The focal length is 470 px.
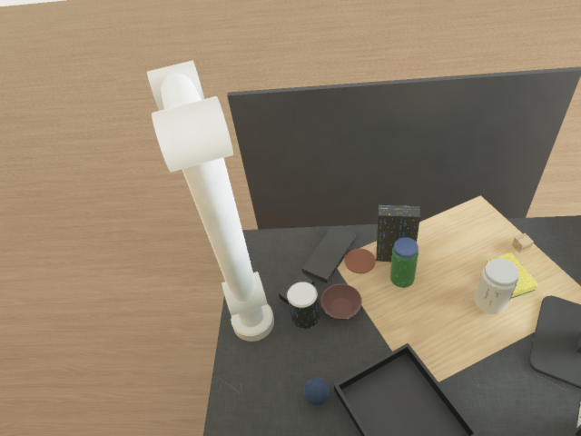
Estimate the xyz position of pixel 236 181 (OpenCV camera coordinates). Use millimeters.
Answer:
(-336, -229, 2929)

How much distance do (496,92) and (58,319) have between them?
2.21 meters

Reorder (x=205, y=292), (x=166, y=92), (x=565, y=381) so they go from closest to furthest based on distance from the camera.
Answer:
(x=166, y=92)
(x=565, y=381)
(x=205, y=292)

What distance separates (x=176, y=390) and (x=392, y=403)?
1.27 metres

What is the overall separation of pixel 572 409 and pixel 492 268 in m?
0.33

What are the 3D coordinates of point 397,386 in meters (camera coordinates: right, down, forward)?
(0.244, 0.386, 1.078)

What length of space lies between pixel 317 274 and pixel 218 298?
1.17m

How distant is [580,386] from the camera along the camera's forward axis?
40.59 inches

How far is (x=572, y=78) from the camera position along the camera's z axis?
4.642ft

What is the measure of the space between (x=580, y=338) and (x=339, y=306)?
565 mm

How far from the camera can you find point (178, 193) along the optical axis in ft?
9.55

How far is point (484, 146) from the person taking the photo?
161.4cm

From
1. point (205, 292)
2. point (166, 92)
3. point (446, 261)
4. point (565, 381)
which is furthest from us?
point (205, 292)

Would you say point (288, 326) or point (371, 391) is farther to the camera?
point (288, 326)

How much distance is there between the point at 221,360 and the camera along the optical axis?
46.11 inches

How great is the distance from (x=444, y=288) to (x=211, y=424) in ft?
2.21

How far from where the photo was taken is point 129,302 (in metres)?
2.39

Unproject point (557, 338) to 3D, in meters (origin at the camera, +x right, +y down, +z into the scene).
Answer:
(0.630, 0.284, 1.109)

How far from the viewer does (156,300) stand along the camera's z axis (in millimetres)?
2381

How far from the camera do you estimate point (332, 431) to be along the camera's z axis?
3.380 ft

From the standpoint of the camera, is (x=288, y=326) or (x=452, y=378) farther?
(x=288, y=326)

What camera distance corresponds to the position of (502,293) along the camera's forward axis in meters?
1.10

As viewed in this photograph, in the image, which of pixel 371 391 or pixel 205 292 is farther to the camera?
pixel 205 292
